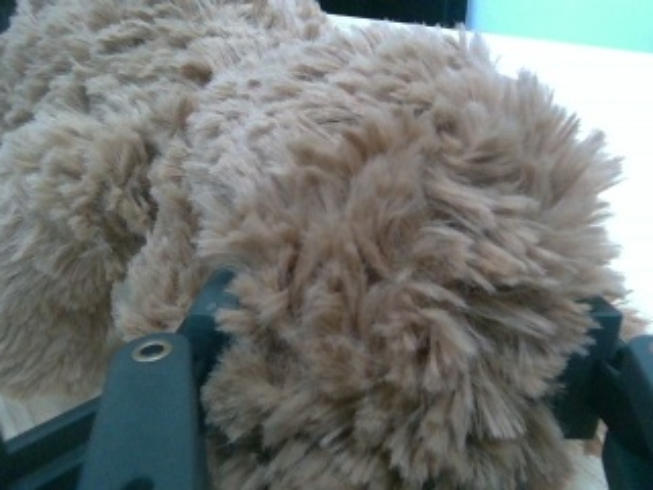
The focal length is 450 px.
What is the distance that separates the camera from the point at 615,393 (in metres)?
0.068

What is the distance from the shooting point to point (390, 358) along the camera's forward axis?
0.224 ft

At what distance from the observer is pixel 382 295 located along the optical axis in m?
0.070

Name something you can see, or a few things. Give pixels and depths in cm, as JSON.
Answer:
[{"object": "bear", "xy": [372, 205], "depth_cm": 7.3}]

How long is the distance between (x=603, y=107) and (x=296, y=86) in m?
0.324

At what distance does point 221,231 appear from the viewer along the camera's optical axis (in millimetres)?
79

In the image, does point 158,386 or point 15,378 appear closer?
point 158,386

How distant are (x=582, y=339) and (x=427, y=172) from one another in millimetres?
37

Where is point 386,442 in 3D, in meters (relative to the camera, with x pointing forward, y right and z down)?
(0.067, 0.009, 0.030)

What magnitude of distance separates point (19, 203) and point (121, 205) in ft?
0.102

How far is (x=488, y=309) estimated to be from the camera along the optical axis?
0.069 meters

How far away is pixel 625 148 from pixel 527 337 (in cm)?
26.9

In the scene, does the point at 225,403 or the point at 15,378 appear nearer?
the point at 225,403

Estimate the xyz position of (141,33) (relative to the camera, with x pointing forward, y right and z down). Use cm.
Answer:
(14.3, -5.9, -6.7)

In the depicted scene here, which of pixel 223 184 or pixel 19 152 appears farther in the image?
pixel 19 152

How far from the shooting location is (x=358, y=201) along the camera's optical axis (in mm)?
74

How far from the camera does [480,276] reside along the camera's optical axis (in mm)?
68

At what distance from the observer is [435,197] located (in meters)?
0.073
